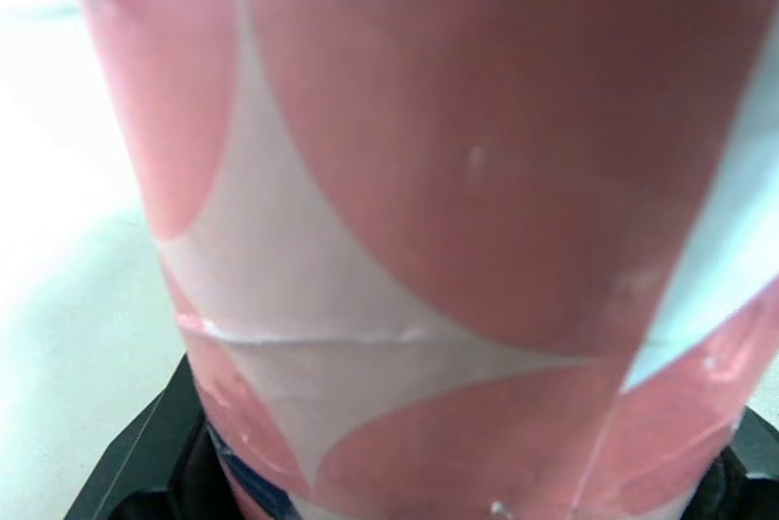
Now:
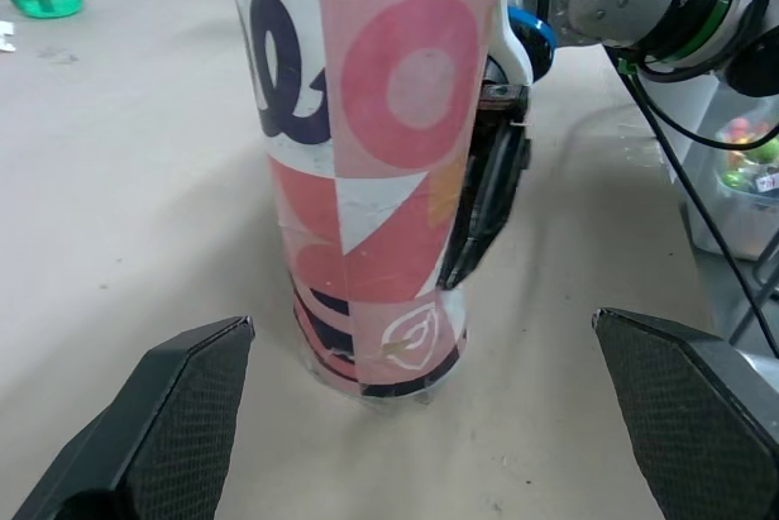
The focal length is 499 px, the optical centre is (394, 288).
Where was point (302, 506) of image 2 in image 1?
out of view
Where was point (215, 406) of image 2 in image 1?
on the gripper
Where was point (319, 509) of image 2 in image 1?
out of view
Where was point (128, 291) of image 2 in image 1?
out of view
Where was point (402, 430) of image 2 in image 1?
out of view
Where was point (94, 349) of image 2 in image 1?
out of view
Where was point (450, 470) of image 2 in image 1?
out of view
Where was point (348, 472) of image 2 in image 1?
out of view
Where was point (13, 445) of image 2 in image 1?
out of view
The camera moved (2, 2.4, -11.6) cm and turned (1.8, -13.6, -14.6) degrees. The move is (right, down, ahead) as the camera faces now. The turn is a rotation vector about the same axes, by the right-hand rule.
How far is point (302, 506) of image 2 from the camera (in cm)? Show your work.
In image 1: out of view, so can't triangulate
Estimated depth: about 14.5 cm
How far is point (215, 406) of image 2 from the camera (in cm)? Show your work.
In image 1: it moves with the camera, so can't triangulate
Estimated depth: about 8.0 cm
